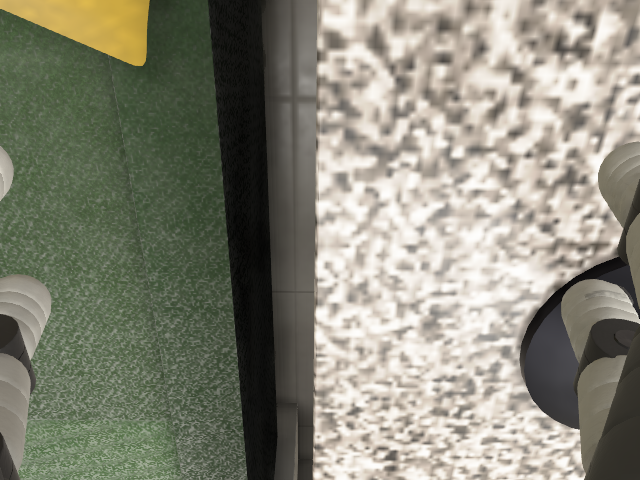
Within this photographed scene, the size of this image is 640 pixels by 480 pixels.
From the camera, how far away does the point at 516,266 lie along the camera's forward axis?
0.272 meters

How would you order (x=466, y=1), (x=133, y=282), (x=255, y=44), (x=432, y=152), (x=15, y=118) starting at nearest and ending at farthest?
(x=466, y=1)
(x=432, y=152)
(x=15, y=118)
(x=133, y=282)
(x=255, y=44)

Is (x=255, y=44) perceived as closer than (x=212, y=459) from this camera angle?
No

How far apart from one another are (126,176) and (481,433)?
460mm

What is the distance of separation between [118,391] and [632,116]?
739mm

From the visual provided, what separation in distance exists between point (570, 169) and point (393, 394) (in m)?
0.154

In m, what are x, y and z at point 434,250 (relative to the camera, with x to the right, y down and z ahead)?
(0.055, 0.005, 0.267)

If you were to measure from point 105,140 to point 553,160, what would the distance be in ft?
1.604

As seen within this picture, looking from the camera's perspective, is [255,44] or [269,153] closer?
[255,44]

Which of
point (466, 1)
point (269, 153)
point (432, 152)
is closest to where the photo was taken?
point (466, 1)

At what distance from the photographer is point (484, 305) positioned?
28.4cm

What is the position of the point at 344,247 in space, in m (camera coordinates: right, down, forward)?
(0.012, 0.004, 0.267)

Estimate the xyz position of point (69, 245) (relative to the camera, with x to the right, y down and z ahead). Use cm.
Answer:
(-29.7, 0.7, 66.4)

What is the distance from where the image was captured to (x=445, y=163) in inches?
9.63

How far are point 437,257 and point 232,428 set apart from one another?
614 millimetres

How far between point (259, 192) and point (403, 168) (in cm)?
74.9

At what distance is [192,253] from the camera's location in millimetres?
646

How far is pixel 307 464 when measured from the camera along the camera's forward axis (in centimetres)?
175.1

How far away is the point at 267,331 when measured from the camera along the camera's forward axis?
117.3 cm

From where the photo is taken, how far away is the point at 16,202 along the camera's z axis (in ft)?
2.082

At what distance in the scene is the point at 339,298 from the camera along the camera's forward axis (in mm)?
282

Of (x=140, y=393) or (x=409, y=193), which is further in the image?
(x=140, y=393)

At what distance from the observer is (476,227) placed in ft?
0.856
